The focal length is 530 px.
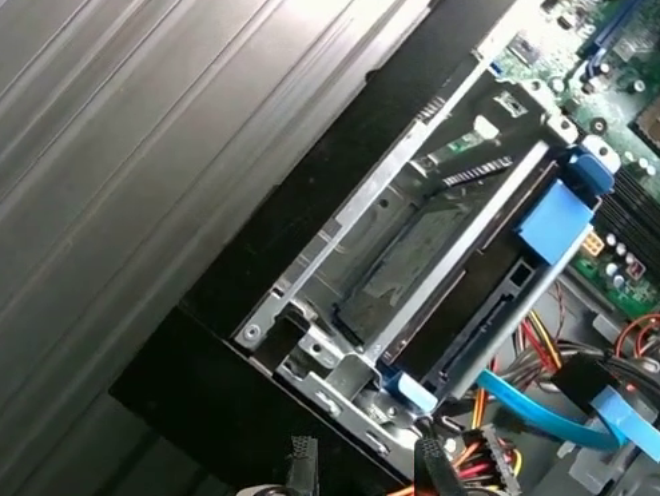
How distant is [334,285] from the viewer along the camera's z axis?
342 mm

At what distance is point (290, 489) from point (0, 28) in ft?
1.126

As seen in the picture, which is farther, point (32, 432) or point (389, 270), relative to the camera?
point (32, 432)

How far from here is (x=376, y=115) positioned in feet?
0.561

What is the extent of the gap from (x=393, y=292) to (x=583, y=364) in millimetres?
105

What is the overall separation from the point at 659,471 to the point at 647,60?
0.272m

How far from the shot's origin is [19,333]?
0.327 metres

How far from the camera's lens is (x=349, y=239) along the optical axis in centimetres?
34.4

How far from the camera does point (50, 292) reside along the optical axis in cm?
33.0

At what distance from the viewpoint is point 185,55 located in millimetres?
337

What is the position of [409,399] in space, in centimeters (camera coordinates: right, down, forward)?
(2.8, 5.3, 18.3)

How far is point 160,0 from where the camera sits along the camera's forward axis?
0.335m

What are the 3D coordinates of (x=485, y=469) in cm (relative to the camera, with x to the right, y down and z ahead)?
(5.3, 7.5, 17.7)

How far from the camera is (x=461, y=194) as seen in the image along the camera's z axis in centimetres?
27.8

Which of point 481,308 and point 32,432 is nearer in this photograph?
point 481,308

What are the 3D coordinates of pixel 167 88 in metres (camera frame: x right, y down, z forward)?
(-0.103, -0.101, 0.336)

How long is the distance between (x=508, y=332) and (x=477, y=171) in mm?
104

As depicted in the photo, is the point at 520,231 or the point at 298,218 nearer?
the point at 298,218

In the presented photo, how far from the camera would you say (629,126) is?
0.351 metres

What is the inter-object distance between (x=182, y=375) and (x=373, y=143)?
0.311 ft

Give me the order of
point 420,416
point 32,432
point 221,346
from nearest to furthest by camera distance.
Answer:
point 221,346
point 420,416
point 32,432

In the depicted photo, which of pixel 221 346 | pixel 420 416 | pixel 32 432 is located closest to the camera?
pixel 221 346

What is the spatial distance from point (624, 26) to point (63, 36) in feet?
1.193
